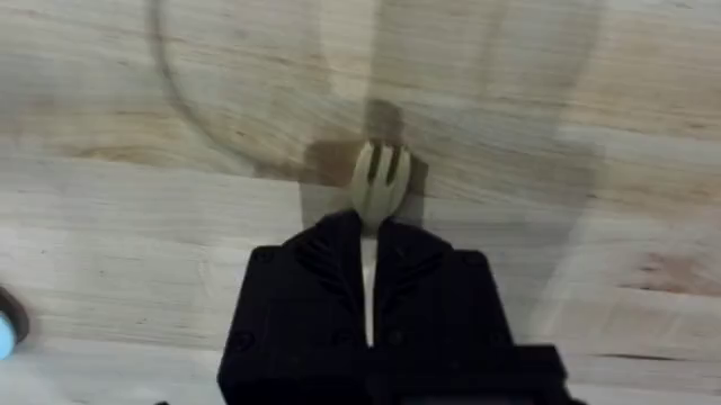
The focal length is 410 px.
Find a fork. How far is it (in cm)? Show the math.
Pixel: (377, 179)
Endpoints: (351, 178), (406, 192)
Size in the image = √((406 − 351)² + (192 − 178)²) = 57 px
Physical size ≈ 2.8 cm
Depth = focal length × physical size ÷ size in the image = 410 × 2.8 ÷ 57 = 20.1 cm
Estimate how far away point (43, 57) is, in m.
0.164
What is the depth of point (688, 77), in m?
0.165
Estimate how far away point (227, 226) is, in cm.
21.1
